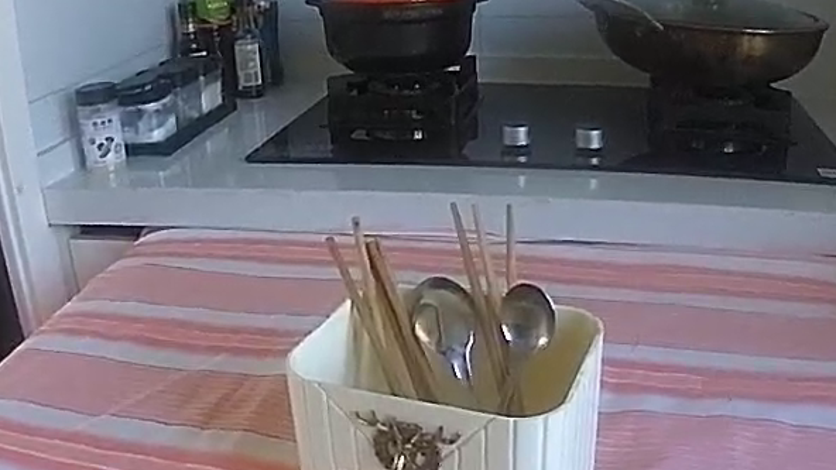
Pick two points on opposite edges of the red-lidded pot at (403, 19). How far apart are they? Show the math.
Real size ≈ 20.3 cm
Opposite edges: (321, 18), (472, 18)
Apparent size = 472 - 321 = 151 px
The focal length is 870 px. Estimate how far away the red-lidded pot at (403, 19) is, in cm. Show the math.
Distance from the camera = focal length * real size / apparent size = 870 * 20.3 / 151 = 117.0 cm
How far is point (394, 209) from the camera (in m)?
0.931
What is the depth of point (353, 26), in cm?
110.6
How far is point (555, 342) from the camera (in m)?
0.521
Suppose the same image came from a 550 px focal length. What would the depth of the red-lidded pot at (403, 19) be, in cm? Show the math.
Distance from the camera = focal length * real size / apparent size = 550 * 20.3 / 151 = 73.9 cm
